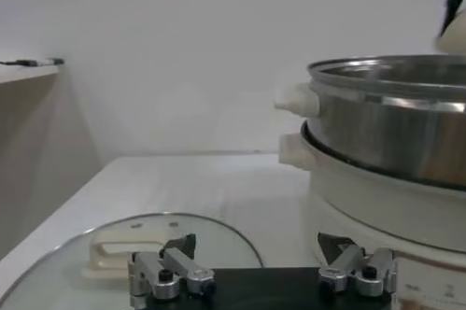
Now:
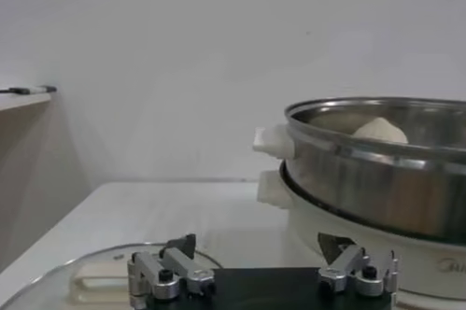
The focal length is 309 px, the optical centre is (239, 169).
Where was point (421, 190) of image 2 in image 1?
[463, 137]
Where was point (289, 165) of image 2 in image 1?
[311, 126]
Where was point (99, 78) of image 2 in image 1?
[106, 49]
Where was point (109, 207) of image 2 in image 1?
[123, 180]
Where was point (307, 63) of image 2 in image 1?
[323, 24]
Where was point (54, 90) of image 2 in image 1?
[62, 62]
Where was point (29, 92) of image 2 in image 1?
[36, 65]
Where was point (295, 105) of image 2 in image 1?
[317, 63]
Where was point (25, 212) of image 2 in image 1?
[40, 188]
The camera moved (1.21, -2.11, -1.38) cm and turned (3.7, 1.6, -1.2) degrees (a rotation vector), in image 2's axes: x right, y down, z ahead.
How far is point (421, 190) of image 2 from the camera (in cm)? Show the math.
In image 1: (463, 137)
Lens distortion: small
Corrected for the turn = (463, 137) rotated by (-3.7, -1.6, 1.2) degrees = (450, 162)
Disparity in x = 450 − 421 = 29 px
Pixels from centre = 450 − 239 = 211 px
Depth = (focal length × move right − pixels from centre × move ahead) ÷ disparity = (309 × 1.21 − 211 × (-1.38)) ÷ 29 = (373.89 − (-291.18)) ÷ 29 = 665.07 ÷ 29 = 22.9 cm
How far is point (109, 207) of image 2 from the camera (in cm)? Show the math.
In image 1: (123, 180)
Lens distortion: small
Corrected for the turn = (123, 180) rotated by (-3.7, -1.6, 1.2) degrees = (112, 198)
Disparity in y = 198 − 207 = -9 px, too small to triangulate
Estimated depth ≈ 62.7 cm
